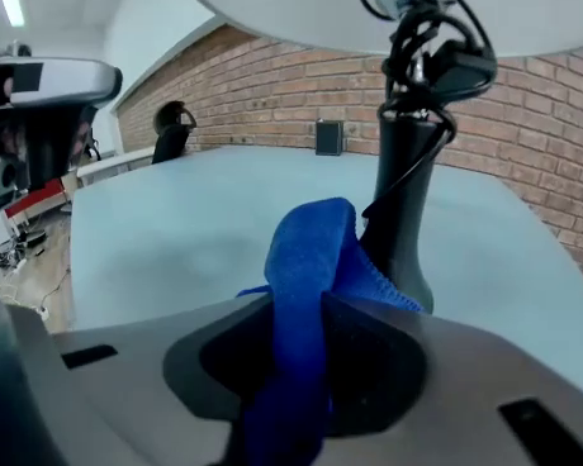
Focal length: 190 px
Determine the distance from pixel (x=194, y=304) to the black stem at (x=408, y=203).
201 millimeters.
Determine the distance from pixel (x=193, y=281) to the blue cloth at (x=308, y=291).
153 millimeters.
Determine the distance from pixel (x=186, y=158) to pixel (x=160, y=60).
1070 millimeters.
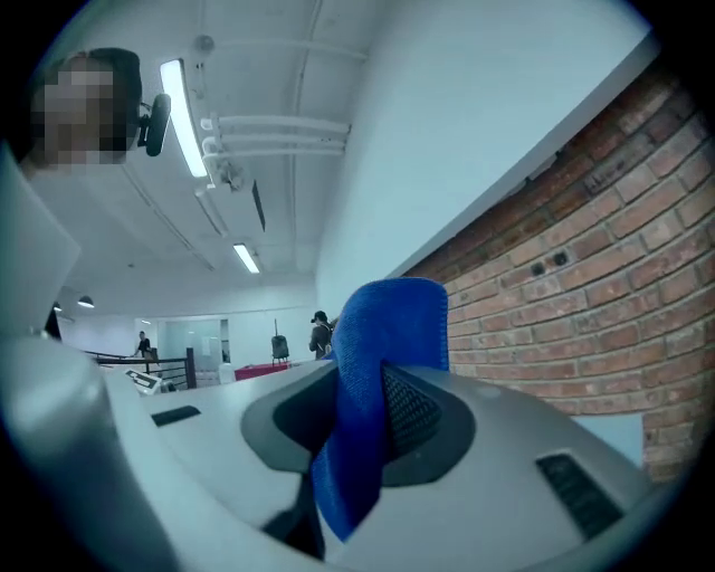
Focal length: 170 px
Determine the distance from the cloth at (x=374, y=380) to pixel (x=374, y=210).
1018 millimeters.
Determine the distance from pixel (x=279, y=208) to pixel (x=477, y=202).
2924 millimeters.
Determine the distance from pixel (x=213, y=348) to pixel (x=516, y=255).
5616 millimeters.
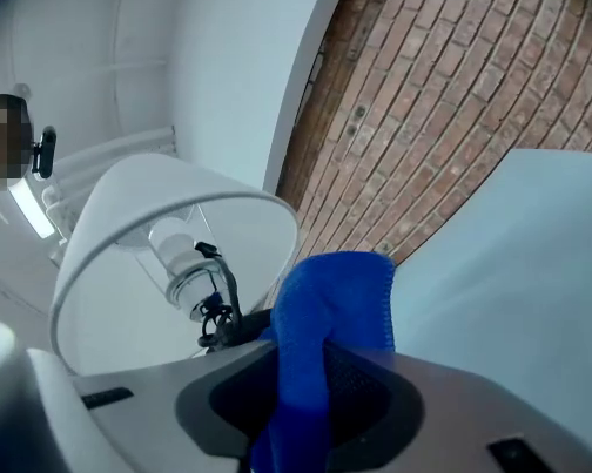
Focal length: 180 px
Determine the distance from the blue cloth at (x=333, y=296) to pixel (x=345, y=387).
54 millimeters.
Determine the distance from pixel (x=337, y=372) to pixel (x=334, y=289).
50 millimeters.
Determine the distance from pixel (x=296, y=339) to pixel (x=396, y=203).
630 millimeters.
